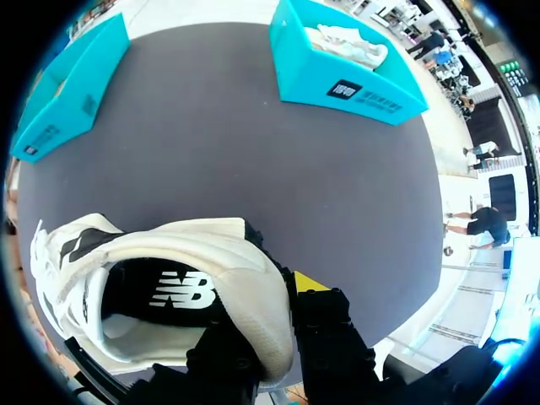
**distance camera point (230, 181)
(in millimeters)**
265 millimeters

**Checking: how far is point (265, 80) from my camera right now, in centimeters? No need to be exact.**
29 centimeters

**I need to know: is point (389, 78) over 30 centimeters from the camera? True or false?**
true

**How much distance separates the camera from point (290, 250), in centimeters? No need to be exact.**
29 centimeters

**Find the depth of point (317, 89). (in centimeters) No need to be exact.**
27 centimeters

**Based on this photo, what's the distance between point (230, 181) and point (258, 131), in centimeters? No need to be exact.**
10 centimeters

